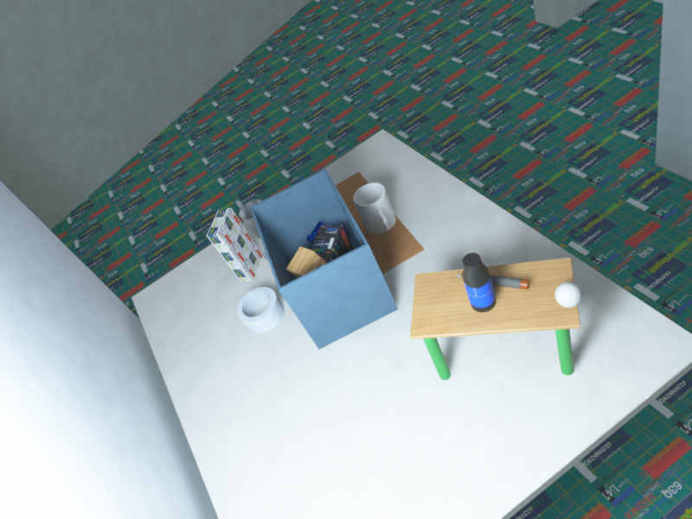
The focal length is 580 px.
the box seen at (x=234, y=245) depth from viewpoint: 1.45 meters.
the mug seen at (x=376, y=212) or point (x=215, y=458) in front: Point (x=215, y=458).
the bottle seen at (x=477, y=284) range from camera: 0.96 meters.
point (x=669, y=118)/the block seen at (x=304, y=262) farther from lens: Point (x=669, y=118).
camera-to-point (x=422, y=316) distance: 1.06 meters.
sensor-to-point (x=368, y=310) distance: 1.27 meters.
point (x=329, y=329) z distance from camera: 1.27 meters.
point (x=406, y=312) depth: 1.28 meters.
